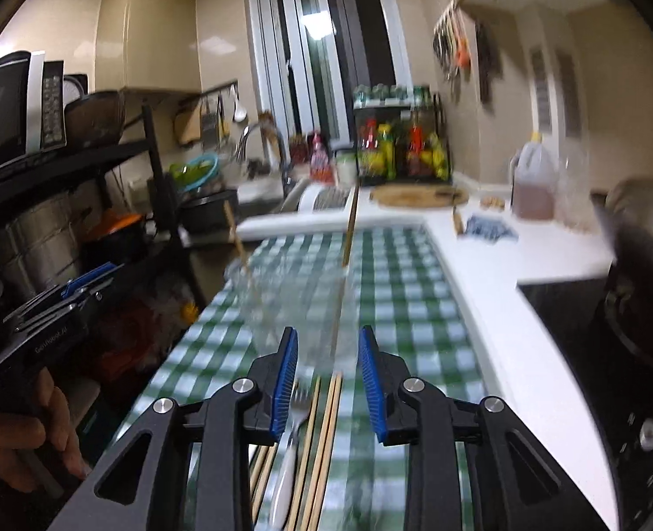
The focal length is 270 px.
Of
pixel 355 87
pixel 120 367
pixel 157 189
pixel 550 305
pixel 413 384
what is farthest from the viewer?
pixel 355 87

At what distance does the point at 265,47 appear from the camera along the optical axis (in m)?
1.084

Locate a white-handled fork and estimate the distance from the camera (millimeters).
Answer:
(290, 439), 246 millimeters

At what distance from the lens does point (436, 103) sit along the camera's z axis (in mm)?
953

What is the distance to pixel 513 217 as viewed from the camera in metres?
0.625

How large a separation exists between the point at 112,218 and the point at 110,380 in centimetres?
49.9

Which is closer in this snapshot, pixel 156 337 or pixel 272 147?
pixel 156 337

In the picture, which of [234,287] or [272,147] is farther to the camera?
[272,147]

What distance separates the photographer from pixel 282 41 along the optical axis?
1070mm

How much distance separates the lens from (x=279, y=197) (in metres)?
1.256

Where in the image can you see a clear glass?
(297, 299)

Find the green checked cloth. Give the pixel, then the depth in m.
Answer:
[398,290], 0.494 m

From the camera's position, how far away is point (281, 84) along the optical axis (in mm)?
1198

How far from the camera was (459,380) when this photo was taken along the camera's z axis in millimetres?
290

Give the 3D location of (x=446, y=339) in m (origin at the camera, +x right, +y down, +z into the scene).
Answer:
(0.177, 0.108, 0.360)

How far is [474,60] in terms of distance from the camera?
1.807ft

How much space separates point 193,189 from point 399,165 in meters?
0.971

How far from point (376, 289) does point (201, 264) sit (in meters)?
0.697

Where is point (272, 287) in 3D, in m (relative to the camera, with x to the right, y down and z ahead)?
(-0.060, 0.024, 0.294)

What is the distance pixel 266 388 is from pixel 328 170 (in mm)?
1214
